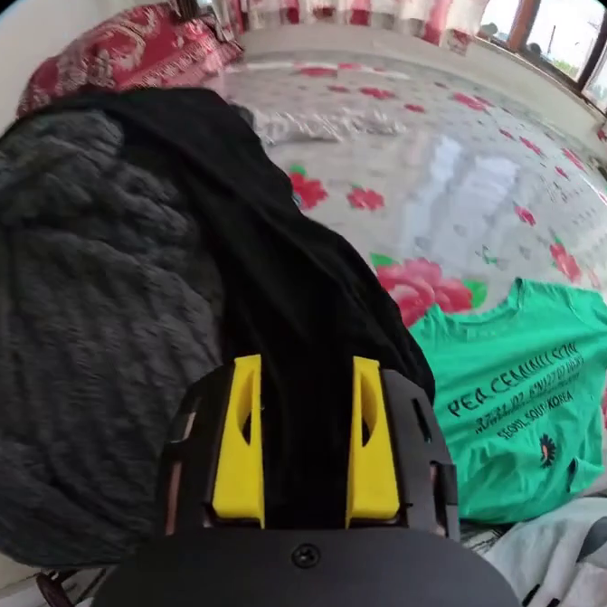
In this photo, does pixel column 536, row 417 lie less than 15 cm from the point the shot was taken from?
No.
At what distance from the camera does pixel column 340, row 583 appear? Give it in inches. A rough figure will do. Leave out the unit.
1
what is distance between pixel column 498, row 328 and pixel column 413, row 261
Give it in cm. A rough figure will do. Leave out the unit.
20
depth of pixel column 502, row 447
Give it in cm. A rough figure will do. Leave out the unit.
29
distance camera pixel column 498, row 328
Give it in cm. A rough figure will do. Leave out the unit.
38
